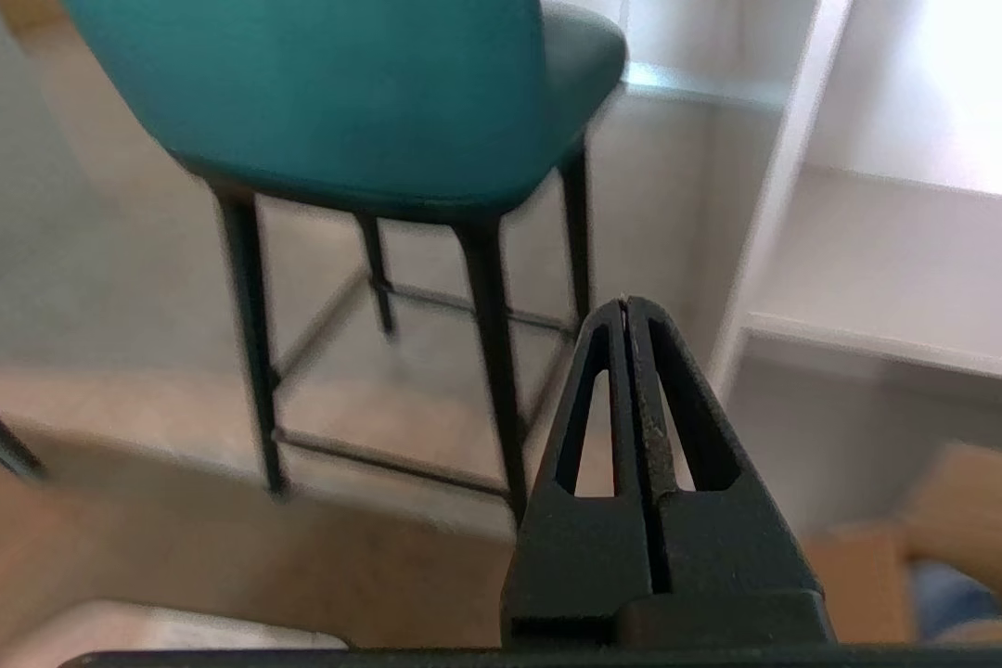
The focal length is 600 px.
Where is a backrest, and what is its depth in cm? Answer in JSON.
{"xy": [349, 94], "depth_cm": 41.4}
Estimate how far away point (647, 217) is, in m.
1.568
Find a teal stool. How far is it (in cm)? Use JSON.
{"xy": [399, 109], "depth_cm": 41.9}
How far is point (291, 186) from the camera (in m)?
0.502
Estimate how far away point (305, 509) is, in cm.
88.5
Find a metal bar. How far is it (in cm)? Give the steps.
Location: (296, 439)
Edges: (275, 434), (506, 490)
Span in pixels = √((506 − 275)² + (490 − 434)²) = 238 px
Physical span ≈ 33.3 cm
Distance = focal length × physical span ÷ span in pixels = 600 × 33.3 ÷ 238 = 83.9 cm
